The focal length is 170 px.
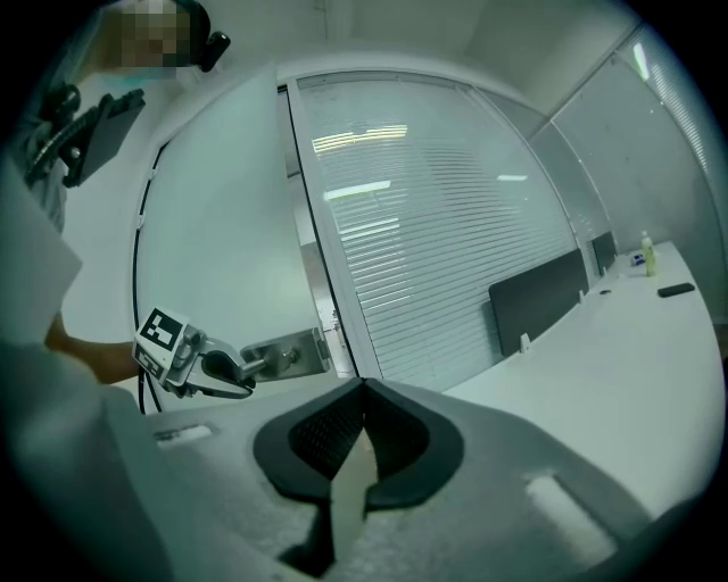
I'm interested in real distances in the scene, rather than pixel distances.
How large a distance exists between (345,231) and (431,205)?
0.294 metres

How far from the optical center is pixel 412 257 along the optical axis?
0.480 m

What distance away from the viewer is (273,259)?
44.5 centimetres

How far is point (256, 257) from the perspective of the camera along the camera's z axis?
0.442 meters

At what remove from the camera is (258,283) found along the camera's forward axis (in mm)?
436

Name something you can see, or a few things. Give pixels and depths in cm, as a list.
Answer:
- handle (257, 366): 23.7 cm

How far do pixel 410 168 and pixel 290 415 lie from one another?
26.81 inches

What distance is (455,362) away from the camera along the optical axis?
459mm

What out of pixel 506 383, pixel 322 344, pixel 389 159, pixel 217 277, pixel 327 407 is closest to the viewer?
pixel 327 407

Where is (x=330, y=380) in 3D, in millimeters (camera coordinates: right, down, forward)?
(-100, 242, 422)

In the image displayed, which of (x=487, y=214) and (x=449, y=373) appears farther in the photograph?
(x=487, y=214)

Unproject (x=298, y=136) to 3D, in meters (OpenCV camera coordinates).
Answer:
(-0.258, -0.573, 0.487)

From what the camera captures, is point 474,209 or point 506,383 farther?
point 474,209

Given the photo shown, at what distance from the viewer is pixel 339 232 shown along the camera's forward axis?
467 millimetres

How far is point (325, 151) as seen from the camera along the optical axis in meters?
0.495

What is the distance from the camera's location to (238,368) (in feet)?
0.721

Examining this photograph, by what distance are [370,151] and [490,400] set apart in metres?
0.827

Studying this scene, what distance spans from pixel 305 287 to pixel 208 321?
1.115 feet
